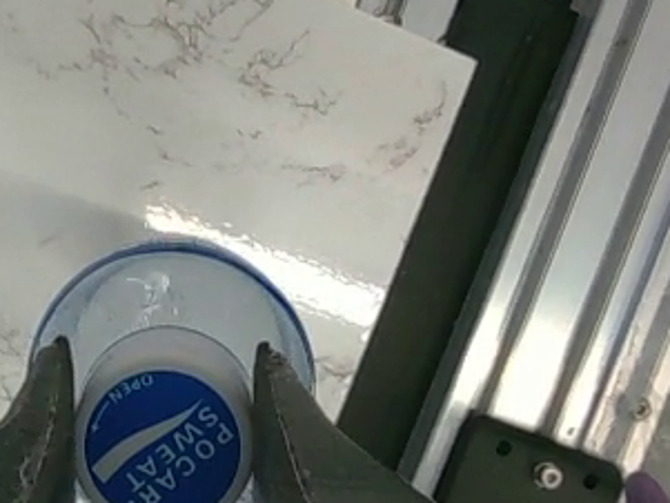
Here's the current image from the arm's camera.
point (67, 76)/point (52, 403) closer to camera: point (52, 403)
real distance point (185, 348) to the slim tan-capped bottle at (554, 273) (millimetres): no slim tan-capped bottle visible
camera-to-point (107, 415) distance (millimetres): 127
